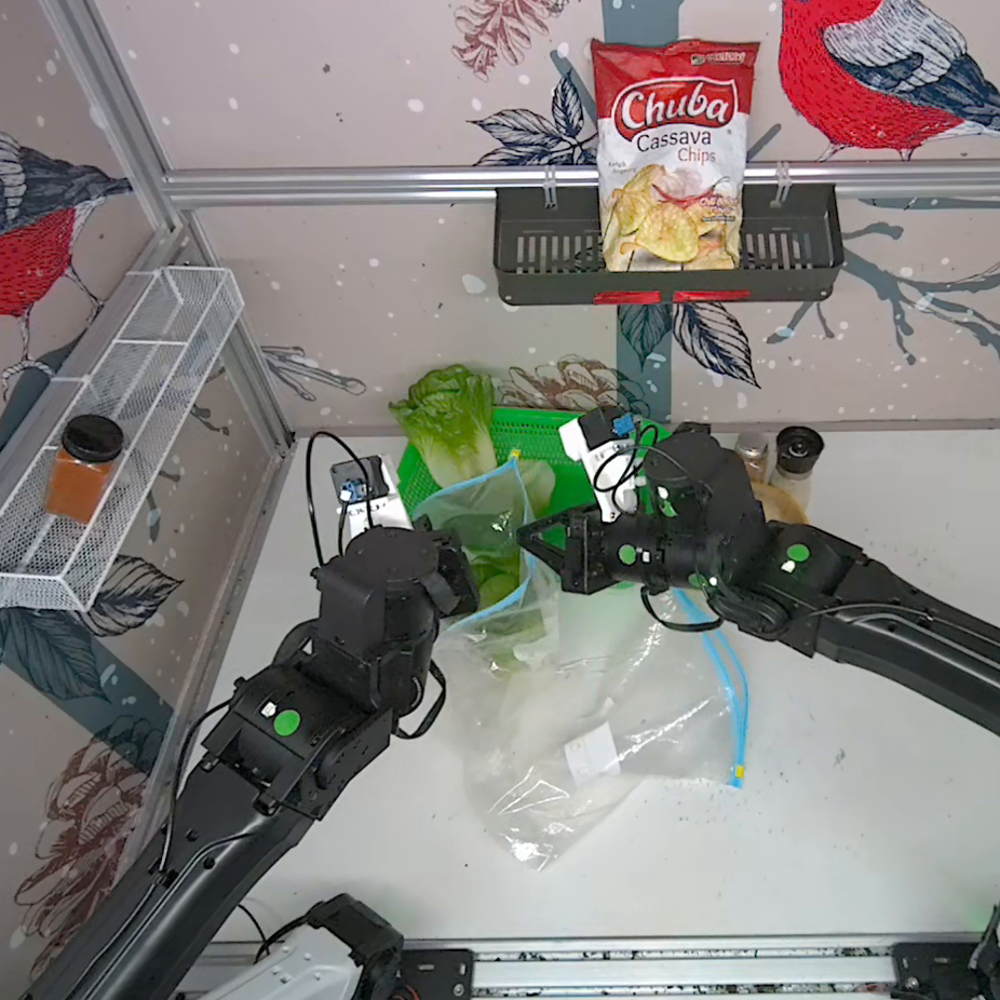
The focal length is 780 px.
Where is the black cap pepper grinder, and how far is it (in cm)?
(800, 446), 105.4 cm
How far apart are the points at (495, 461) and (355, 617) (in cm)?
65.7
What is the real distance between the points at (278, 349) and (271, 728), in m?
0.85
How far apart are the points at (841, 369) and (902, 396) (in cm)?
11.1
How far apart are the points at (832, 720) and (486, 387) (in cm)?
62.2
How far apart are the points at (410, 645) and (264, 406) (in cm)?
84.1
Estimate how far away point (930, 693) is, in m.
0.50
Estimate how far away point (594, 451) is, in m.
0.65
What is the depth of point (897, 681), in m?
0.52
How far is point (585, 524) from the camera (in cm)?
60.8
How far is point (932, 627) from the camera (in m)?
0.50
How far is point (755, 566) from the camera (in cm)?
56.4
